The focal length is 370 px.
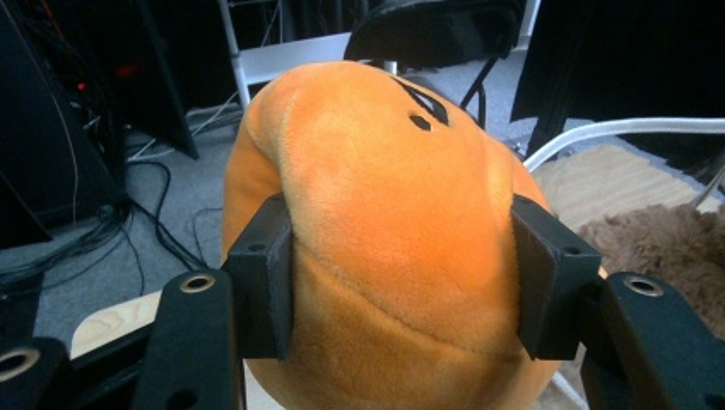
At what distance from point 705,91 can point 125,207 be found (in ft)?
6.729

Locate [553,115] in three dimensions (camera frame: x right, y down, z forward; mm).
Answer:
(749, -356, 1453)

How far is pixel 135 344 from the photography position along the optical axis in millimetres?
69

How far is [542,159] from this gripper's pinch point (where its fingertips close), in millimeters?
172

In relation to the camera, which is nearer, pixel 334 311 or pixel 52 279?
pixel 334 311

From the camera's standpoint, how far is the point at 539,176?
0.559 meters

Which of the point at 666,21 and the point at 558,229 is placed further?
the point at 666,21

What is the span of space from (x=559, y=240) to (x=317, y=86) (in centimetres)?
6.7

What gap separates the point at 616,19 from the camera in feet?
4.136

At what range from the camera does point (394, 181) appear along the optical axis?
0.082 metres

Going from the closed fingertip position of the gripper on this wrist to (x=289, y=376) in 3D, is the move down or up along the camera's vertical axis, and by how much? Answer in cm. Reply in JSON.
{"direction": "down", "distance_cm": 3.3}

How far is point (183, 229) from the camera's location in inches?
53.27

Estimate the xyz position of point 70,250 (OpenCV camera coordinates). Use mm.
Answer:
(-984, 151, 1242)

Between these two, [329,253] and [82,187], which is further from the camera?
[82,187]

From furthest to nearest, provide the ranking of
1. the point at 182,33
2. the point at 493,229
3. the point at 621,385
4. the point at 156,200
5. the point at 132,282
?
the point at 182,33 > the point at 156,200 > the point at 132,282 > the point at 493,229 > the point at 621,385

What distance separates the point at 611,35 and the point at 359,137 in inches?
63.26

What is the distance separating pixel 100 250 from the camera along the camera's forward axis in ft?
4.194

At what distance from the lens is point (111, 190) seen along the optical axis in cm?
132.4

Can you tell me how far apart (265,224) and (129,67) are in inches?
64.93

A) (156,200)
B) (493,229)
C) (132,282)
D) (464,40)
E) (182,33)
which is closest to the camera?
(493,229)

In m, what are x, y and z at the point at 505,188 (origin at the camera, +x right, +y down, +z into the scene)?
(0.040, -0.005, 0.103)

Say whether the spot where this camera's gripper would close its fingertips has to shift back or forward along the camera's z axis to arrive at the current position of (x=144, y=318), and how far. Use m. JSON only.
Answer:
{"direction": "forward", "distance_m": 0.275}

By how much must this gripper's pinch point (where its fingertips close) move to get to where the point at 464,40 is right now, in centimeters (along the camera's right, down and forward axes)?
(21.1, -36.7, 68.9)

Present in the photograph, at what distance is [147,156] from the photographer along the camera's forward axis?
5.612 ft

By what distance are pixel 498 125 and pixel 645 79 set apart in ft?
1.998

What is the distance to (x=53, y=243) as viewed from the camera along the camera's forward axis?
125.5 centimetres
